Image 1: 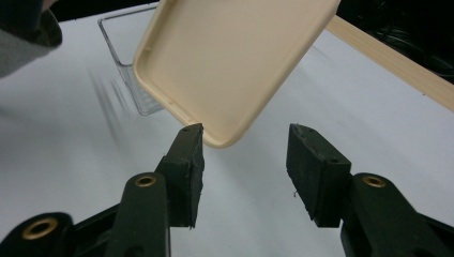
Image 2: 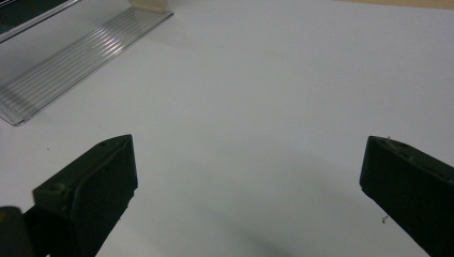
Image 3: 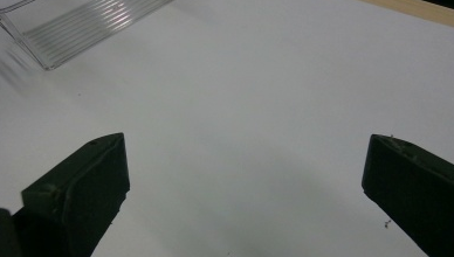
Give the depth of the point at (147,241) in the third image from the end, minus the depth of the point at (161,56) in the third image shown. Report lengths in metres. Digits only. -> -0.243
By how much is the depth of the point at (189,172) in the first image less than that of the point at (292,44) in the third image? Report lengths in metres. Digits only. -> 0.227
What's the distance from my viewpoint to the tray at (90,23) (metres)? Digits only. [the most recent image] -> 0.331
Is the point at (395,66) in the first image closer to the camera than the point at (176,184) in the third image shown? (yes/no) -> no
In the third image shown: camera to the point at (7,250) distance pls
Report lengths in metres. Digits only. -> 0.048
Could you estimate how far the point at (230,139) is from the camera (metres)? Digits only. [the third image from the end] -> 0.125
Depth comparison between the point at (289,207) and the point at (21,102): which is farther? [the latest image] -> point at (21,102)
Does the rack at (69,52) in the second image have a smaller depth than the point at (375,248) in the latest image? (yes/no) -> no
